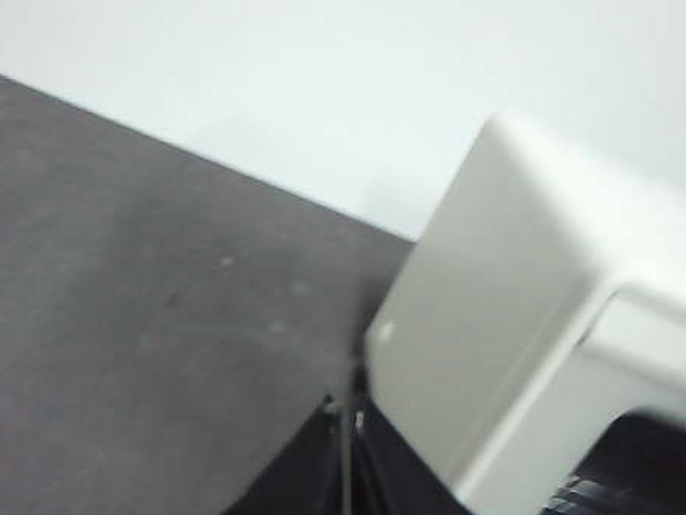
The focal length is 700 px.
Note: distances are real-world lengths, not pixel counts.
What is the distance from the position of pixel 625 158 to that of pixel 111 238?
51.0 centimetres

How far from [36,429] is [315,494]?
0.960ft

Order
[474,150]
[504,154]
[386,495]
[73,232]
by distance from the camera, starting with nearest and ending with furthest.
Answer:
[386,495] → [504,154] → [474,150] → [73,232]

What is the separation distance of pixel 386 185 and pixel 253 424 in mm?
380

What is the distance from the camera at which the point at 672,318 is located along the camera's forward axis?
0.825ft

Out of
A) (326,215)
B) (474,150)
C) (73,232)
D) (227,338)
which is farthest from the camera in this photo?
(326,215)

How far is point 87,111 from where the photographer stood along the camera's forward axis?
683 mm

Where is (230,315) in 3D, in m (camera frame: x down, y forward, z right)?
(0.040, 0.489, -0.078)

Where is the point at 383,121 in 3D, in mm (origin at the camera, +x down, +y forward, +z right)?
(-136, 694, 40)

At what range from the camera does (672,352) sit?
0.847ft

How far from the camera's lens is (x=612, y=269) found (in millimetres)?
247

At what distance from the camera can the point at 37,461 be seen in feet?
1.055

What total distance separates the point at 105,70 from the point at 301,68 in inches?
7.28

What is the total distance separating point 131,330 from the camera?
0.429 meters

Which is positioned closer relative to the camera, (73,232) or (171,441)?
(171,441)

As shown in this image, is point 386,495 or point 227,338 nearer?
point 386,495

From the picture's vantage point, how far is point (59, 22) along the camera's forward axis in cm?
64.3

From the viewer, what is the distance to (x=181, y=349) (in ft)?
1.428

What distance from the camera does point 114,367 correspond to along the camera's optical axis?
1.295 ft

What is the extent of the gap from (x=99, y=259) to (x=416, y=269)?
0.217 metres

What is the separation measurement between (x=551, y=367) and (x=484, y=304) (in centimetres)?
6.6

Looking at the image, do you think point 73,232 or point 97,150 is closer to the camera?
point 73,232

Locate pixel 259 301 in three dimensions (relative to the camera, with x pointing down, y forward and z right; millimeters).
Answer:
(33, 521, -62)
